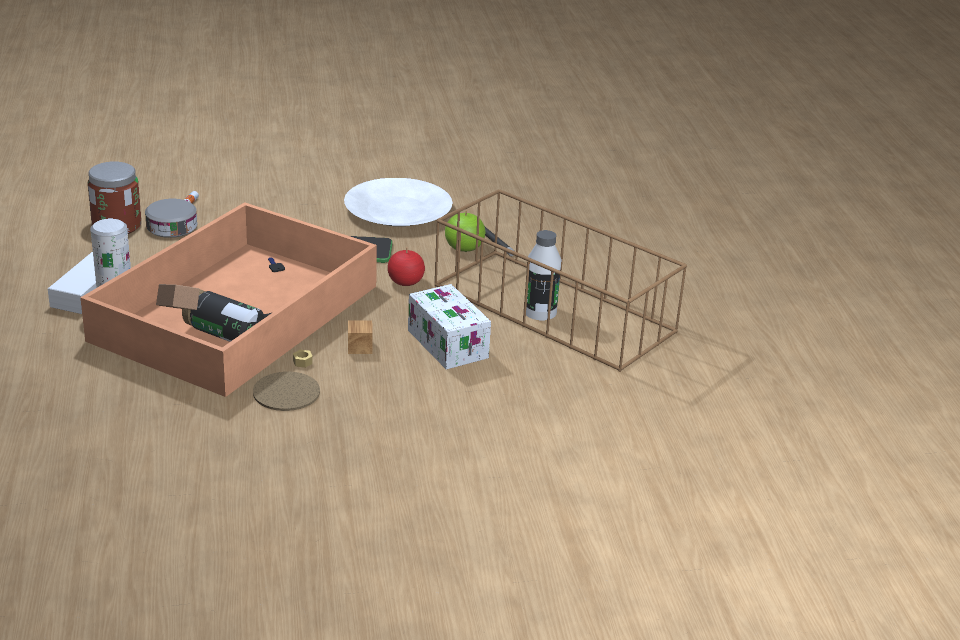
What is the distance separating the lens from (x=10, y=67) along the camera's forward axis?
2.99m

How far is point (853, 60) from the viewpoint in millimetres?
3277

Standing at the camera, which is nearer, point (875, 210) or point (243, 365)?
point (243, 365)

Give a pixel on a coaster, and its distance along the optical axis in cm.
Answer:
(286, 391), 198.9 cm

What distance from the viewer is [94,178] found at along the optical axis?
7.605 ft

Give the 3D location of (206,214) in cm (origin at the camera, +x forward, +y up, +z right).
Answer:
(245.1, 18.3, -47.3)

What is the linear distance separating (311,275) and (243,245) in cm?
15.1

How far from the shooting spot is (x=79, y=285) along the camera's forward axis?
7.066 feet

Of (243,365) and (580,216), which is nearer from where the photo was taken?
(243,365)

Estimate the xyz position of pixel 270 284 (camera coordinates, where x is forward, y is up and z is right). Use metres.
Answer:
(2.247, 0.056, -0.332)

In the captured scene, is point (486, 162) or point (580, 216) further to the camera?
point (486, 162)

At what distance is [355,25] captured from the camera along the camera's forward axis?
331.7 centimetres

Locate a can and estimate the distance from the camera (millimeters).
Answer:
(109, 249), 2103 millimeters

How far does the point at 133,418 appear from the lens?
1.92 m

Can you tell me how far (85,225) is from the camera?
2395 mm

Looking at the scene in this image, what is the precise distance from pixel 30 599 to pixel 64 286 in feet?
2.18

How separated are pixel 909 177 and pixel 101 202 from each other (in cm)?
150.6

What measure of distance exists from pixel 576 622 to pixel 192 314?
2.589 feet

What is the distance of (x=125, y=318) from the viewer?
2.01m
